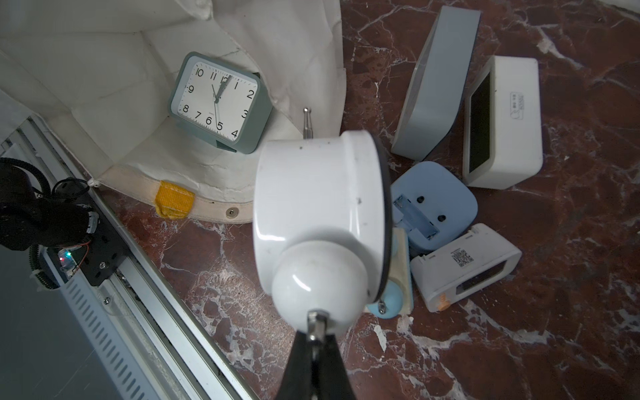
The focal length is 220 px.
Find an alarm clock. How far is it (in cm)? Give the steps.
Location: (221, 106)
Endpoints: (175, 87), (266, 122)
Size in the image = √((266 - 175)² + (122 - 87)²) = 97 px
Real size ≈ 13.2 cm
Distance from the camera = focal length · real size / size in the image = 220 · 13.2 / 97 = 29.9 cm
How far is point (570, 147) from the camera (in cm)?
28.9
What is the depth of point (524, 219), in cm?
27.8
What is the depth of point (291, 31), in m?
0.171
